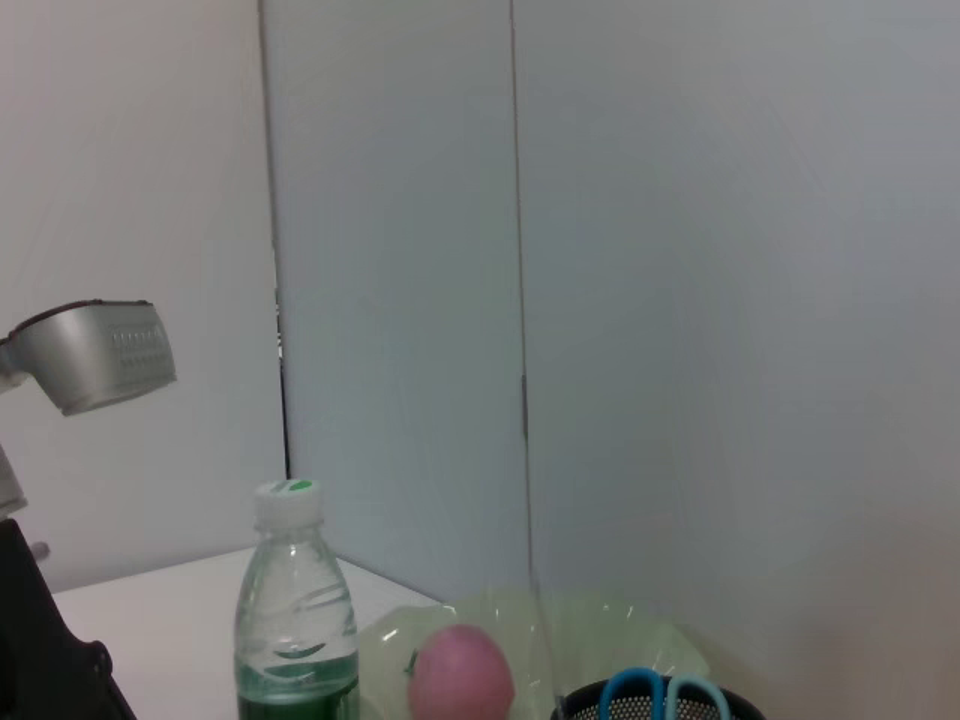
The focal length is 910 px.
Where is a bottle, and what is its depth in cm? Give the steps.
Position in the image: (294, 629)
Opposite edges: (239, 599), (350, 599)
Apparent size = 350 − 239 = 111 px
Real size ≈ 5.4 cm
Distance from the camera = focal length × real size ÷ apparent size = 910 × 5.4 ÷ 111 = 44.3 cm
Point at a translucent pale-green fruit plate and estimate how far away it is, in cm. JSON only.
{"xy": [602, 636], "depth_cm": 60.3}
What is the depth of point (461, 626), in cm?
57.1
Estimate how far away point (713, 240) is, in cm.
52.3
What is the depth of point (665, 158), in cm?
54.5
